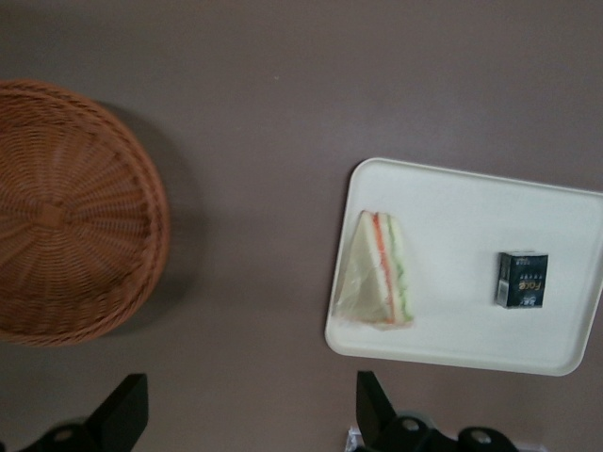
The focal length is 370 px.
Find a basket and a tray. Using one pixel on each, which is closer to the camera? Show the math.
Basket: pixel (67, 217), depth ≈ 43.5 cm
Tray: pixel (565, 226), depth ≈ 49.3 cm
Comparison: 43.5 < 49.3
Closer to the camera: basket
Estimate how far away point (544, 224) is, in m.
0.491
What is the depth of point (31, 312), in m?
0.439
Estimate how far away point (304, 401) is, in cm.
51.3
